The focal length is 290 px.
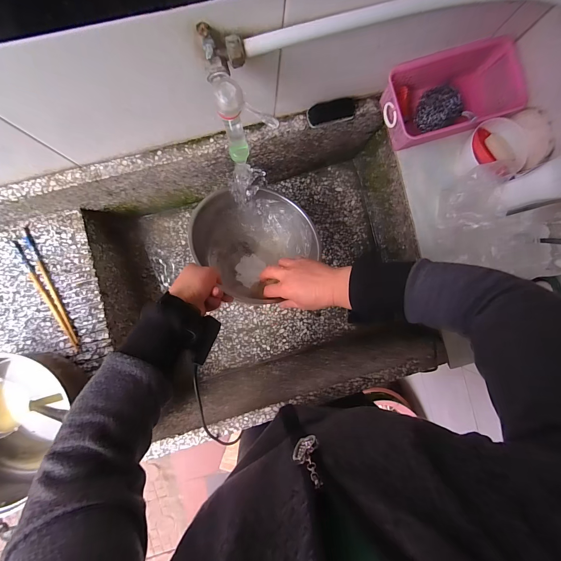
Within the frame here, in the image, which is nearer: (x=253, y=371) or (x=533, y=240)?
(x=533, y=240)

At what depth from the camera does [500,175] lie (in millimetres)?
419

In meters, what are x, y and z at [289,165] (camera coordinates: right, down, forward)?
(0.019, -0.254, 0.629)

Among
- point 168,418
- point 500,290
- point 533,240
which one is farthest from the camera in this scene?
point 168,418

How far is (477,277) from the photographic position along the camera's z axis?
0.291 metres

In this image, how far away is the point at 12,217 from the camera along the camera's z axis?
507 mm

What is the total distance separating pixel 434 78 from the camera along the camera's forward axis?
1.523 ft

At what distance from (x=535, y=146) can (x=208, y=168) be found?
52.9 cm

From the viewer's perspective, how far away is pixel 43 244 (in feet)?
1.710

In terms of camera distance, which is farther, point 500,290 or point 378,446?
point 500,290

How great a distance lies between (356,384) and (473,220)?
1.039ft

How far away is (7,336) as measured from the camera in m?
0.495

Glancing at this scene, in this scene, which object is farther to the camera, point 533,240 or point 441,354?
point 441,354

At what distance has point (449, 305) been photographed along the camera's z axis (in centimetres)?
30.1

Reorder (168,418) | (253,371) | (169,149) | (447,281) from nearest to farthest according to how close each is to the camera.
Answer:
(447,281), (169,149), (168,418), (253,371)

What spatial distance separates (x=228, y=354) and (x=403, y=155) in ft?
1.809

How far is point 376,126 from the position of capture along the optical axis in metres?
0.549

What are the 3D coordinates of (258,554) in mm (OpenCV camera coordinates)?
(-14, 177, 185)

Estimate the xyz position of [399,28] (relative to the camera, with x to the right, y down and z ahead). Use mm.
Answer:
(157, -333, 377)

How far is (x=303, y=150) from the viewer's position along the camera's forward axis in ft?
1.849

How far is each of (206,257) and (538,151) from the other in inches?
22.32

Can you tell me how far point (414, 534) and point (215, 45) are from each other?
1.405 ft

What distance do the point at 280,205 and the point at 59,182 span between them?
372 millimetres
